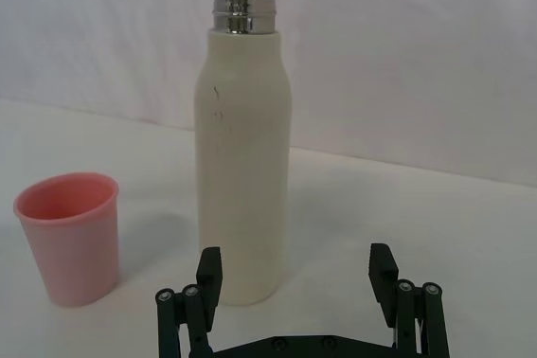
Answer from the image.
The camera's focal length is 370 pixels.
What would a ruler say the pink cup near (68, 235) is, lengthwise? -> around 100 millimetres
